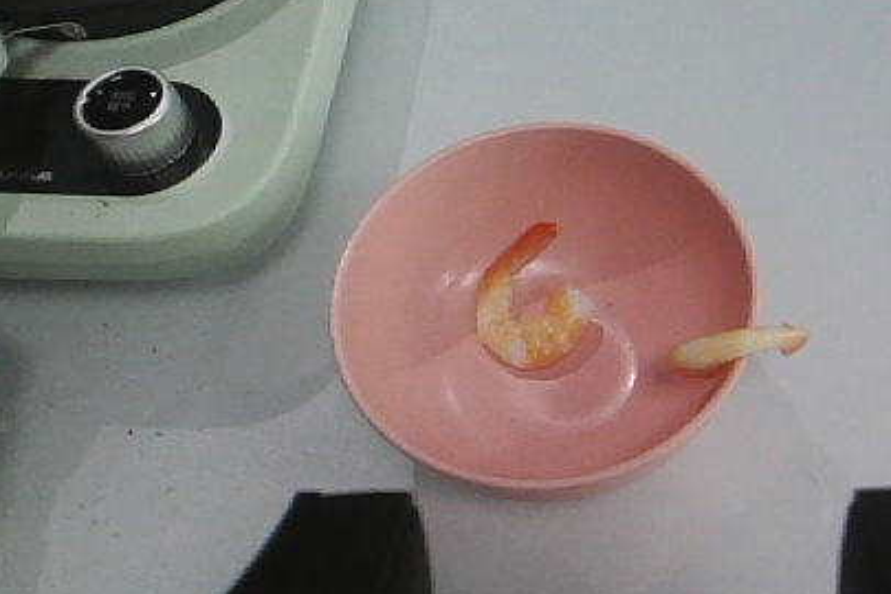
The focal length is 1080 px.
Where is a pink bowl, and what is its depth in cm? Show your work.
Location: (652, 240)
Endpoints: (409, 171), (678, 440)
Size in pixels = sqrt((678 - 409)^2 + (440 - 171)^2) = 380 px
Real size ≈ 12.8 cm
Depth = focal length * real size / size in pixels = 1080 * 12.8 / 380 = 36.4 cm
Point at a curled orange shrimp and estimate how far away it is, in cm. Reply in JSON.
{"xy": [531, 344], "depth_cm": 38.7}
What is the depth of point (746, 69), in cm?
46.5
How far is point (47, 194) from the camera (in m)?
0.366
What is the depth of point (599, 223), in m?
0.396
